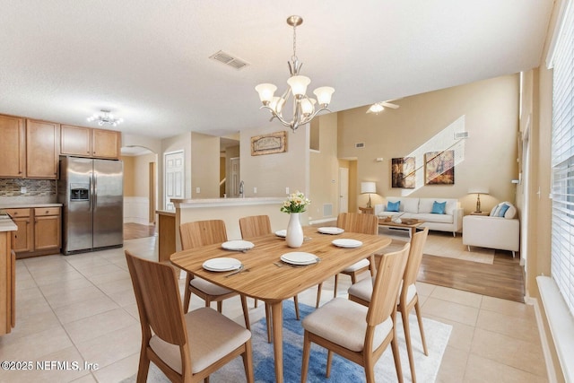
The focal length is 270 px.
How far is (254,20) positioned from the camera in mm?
1903

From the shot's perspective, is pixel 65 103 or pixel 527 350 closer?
pixel 527 350

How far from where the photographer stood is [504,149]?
6383 mm

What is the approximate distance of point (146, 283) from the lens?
1127 millimetres

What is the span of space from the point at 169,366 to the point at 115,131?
18.0 ft

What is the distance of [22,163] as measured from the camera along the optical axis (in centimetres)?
448

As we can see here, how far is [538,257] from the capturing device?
2314mm

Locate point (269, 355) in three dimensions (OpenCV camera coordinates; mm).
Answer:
(-121, 1135, 1867)

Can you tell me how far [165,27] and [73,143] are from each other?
4232 mm

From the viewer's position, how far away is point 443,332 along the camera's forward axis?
7.10ft

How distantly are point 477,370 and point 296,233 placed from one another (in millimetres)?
1437

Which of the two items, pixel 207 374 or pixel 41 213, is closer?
pixel 207 374

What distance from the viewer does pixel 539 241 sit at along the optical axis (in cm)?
228

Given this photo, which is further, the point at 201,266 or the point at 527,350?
the point at 527,350

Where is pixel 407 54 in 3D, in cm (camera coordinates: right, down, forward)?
(105, -120, 236)

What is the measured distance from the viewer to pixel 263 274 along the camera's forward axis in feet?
4.54

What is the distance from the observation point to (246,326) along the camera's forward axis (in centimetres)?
204

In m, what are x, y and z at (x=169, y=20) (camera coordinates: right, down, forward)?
(-0.82, -1.20, 1.89)

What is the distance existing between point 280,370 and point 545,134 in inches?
102

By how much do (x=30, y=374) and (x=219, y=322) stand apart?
1.37m

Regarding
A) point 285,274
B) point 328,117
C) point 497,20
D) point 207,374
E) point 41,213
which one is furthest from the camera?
point 328,117

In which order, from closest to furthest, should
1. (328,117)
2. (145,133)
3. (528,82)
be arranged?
1. (528,82)
2. (145,133)
3. (328,117)

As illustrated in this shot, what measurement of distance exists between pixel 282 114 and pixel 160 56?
229 centimetres
